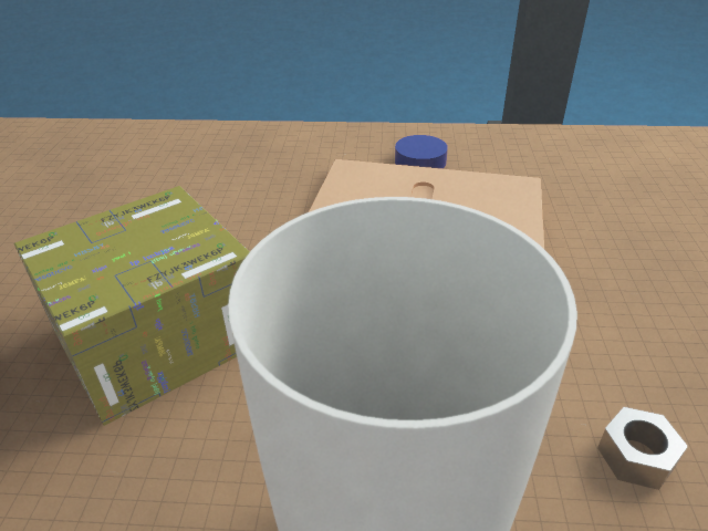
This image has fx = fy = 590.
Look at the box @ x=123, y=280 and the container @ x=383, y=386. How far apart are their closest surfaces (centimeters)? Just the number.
10.1
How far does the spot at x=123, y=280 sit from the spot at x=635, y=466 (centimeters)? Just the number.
26.8
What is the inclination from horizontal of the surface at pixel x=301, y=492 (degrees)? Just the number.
89
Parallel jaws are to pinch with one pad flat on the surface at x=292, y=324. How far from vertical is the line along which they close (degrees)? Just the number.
89
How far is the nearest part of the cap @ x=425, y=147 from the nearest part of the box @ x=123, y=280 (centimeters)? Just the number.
20.8
